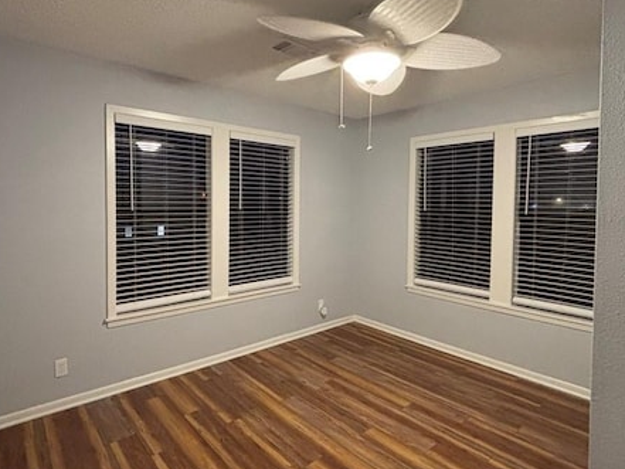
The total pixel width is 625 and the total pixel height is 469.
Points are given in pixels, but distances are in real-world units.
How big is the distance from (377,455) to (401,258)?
2.21 m

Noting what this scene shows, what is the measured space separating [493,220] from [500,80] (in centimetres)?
120

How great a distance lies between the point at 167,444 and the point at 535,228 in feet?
10.4

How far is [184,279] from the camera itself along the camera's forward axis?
3234mm

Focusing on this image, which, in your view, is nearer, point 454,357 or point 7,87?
point 7,87

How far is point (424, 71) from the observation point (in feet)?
9.28

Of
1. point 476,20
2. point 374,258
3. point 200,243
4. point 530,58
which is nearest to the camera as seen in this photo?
point 476,20

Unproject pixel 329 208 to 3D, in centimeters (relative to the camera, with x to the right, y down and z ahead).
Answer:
(19, -31, 428)

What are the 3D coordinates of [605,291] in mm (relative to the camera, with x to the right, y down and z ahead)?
(1086, 205, 1426)

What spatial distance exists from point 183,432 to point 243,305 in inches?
53.6

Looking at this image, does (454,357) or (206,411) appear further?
(454,357)

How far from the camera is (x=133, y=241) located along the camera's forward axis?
2.92 meters

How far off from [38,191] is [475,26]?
2910mm

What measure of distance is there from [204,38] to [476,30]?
5.36ft

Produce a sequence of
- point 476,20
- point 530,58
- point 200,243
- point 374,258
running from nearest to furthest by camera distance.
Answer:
point 476,20
point 530,58
point 200,243
point 374,258

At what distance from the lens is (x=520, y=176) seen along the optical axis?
3.24 metres

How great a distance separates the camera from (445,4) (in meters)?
1.37

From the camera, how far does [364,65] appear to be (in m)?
1.77

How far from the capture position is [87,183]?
102 inches

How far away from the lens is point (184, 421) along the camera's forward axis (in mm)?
2516

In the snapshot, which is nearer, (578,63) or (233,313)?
(578,63)

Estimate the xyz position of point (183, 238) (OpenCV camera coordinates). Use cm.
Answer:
(-112, 3, 320)

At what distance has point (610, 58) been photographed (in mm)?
1369
